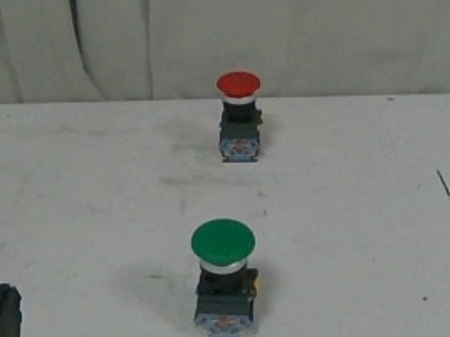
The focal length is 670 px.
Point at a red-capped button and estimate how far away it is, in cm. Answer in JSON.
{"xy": [237, 86], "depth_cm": 57.4}
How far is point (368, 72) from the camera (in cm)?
68.3
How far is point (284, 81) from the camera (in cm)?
69.0
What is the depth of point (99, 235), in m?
0.524
